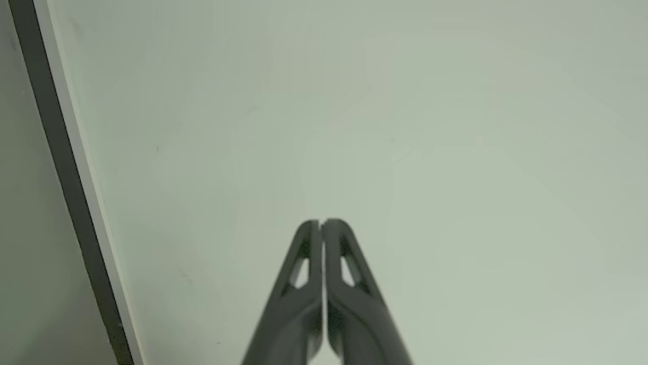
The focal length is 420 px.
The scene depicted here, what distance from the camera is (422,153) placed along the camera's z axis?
739 mm

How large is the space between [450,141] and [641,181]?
36.5 cm

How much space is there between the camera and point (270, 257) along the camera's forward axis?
0.84 m

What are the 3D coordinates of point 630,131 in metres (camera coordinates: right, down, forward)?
(0.528, -0.087, 0.717)

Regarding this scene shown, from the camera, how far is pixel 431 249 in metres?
0.82

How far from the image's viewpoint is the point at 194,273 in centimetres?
85.3

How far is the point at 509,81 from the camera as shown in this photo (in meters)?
0.69

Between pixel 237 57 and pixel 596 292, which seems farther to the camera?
pixel 596 292

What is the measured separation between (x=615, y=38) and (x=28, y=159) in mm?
973

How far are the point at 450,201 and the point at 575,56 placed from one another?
0.31m

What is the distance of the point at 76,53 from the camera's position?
672 millimetres

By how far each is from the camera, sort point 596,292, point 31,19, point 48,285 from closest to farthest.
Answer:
point 31,19
point 48,285
point 596,292

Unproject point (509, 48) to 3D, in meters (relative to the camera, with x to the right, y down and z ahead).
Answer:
(0.293, -0.211, 0.665)

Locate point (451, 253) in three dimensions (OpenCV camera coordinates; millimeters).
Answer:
(254, 142, 825)

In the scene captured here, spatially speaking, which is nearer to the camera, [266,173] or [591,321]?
[266,173]

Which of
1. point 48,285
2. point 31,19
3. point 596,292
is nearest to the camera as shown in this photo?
point 31,19

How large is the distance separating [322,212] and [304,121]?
0.591 ft

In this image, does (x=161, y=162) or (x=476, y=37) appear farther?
(x=161, y=162)

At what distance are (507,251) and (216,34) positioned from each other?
0.67 meters

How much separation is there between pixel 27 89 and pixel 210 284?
0.49 meters

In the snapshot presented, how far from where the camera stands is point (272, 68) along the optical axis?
0.68 m

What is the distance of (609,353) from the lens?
0.93 metres

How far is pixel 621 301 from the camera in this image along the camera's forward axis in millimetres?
868
